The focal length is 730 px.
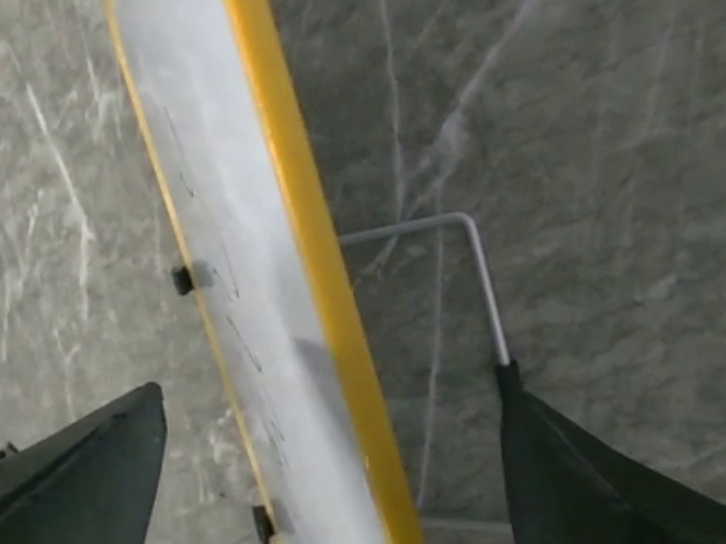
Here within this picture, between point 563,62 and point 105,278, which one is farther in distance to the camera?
point 105,278

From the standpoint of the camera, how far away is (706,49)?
252 millimetres

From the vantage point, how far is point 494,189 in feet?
1.007

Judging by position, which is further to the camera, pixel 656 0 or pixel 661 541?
pixel 656 0

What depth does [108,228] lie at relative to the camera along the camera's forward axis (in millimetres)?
452

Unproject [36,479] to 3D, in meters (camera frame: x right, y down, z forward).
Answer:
(-0.042, 0.027, 0.093)

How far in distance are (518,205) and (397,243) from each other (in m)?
0.062

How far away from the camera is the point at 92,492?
0.349 ft

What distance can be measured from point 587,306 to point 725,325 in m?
0.051

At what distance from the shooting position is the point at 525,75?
28.8 cm

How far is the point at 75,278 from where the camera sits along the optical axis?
485mm

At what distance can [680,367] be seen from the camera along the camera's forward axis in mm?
284

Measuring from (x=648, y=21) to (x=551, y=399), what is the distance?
155mm

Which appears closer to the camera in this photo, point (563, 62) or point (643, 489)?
point (643, 489)

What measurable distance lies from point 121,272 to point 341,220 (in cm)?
17.6

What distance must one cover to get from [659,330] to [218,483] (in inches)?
11.68

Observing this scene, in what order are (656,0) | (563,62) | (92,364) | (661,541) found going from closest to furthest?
(661,541) → (656,0) → (563,62) → (92,364)

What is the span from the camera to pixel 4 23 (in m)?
0.453

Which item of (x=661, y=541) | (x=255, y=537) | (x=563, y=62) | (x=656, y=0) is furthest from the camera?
(x=255, y=537)

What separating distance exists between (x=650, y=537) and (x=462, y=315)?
25.8 cm

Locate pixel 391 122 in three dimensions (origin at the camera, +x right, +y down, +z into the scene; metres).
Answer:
(0.013, -0.065, 0.325)

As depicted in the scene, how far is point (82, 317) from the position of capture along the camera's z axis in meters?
0.493

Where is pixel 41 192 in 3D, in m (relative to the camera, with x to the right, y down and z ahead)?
(-0.211, -0.052, 0.480)
